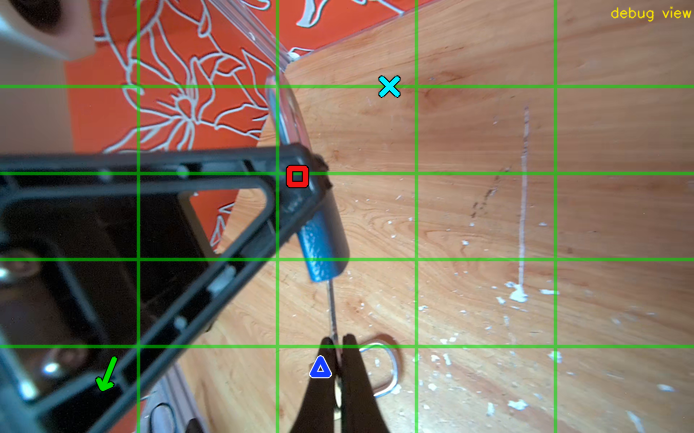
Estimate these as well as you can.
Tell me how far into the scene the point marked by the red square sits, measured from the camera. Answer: 6.3 cm.
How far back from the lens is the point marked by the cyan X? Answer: 37.6 cm.
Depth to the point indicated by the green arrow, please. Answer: 5.3 cm.
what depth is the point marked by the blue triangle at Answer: 7.6 cm.
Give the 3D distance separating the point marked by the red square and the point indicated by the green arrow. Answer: 6.2 cm.
